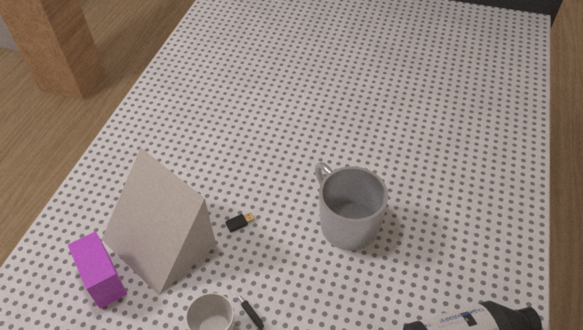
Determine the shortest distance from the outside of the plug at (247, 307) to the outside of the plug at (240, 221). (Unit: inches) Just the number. 3.9
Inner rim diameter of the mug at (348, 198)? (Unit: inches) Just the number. 3.2
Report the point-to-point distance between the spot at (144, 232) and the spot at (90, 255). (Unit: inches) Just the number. 2.9
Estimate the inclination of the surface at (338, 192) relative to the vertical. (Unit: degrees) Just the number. 3
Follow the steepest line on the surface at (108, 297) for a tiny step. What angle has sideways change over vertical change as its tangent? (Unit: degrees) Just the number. 0
